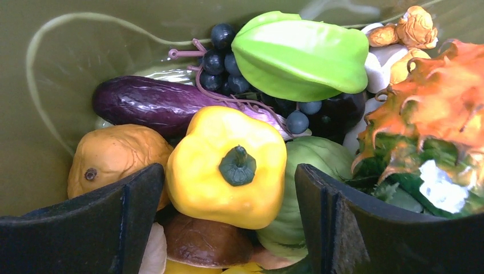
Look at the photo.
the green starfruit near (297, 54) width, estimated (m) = 0.053
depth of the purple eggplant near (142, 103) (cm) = 17.1
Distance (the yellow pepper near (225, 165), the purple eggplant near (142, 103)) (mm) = 82
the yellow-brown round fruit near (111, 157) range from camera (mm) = 130
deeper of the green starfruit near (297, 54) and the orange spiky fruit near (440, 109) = green starfruit
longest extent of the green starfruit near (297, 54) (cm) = 9.1
